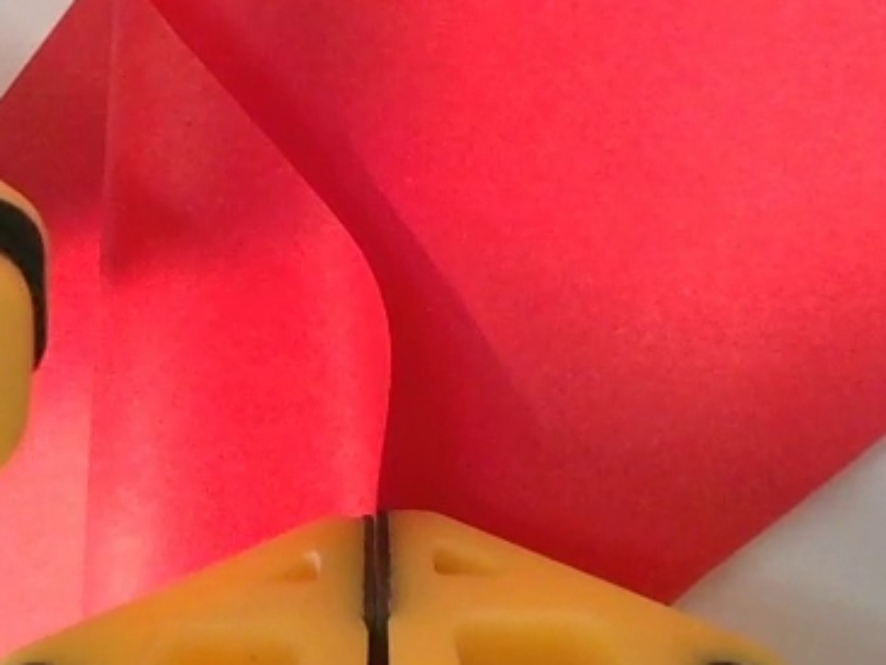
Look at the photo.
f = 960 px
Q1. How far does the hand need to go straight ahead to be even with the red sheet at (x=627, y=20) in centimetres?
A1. 2.2 cm

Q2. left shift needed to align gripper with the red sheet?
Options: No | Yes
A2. No

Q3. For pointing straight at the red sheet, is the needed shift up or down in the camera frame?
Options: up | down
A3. up

